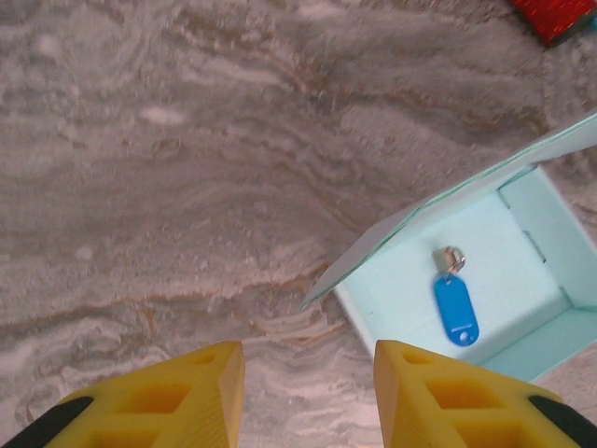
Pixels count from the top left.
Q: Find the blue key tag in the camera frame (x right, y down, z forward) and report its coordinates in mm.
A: 102, 50, 248
